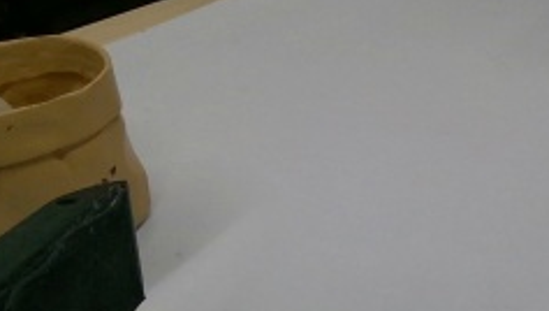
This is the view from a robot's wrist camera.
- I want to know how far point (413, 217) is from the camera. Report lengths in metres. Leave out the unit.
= 0.238
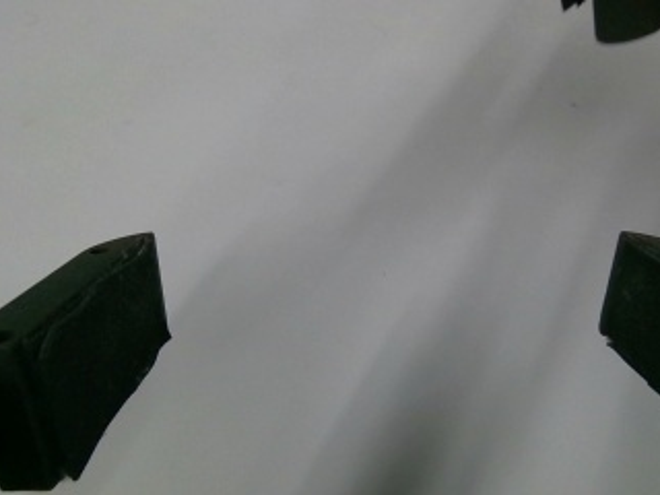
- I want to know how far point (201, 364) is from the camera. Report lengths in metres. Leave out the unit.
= 0.165
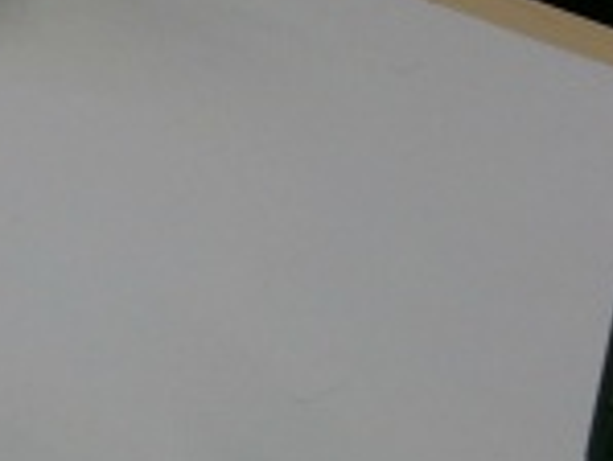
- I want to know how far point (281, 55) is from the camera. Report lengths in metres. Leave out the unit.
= 0.411
